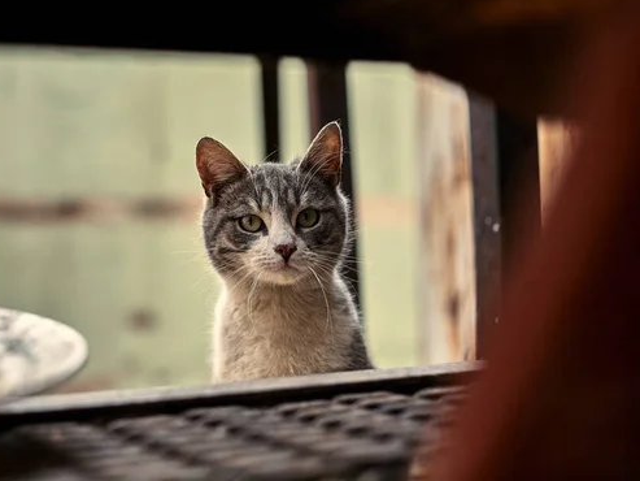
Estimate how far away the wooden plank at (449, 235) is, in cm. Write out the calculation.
Edge pixels: (445, 82), (447, 362)
True size ~ 23.5 cm
Size in the image = sqrt((447 - 445)**2 + (362 - 82)**2) = 280 px
Focal length ~ 2130 px
Depth = focal length * true size / size in the image = 2130 * 23.5 / 280 = 178.8 cm
